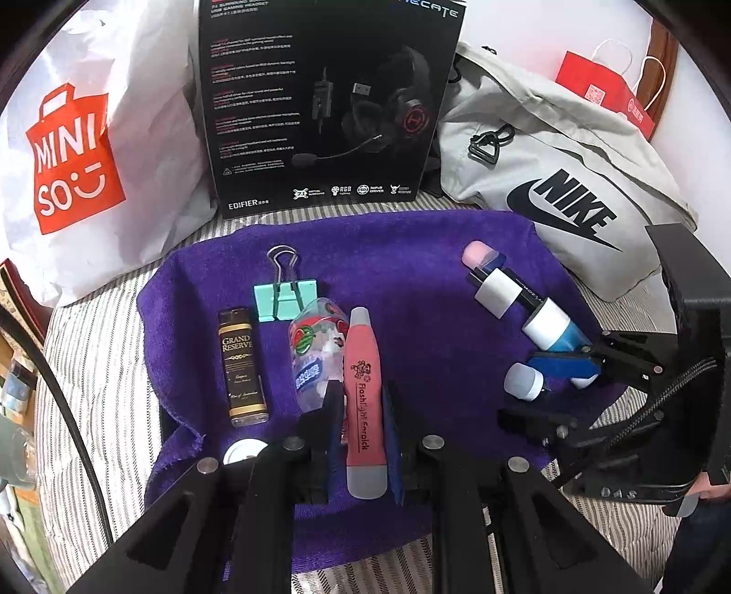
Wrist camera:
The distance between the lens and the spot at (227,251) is 18 cm.
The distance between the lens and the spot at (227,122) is 17 cm.
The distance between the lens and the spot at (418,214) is 22 cm.
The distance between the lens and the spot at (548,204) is 22 cm.
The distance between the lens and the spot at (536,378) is 16 cm.
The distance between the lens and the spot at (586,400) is 16 cm.
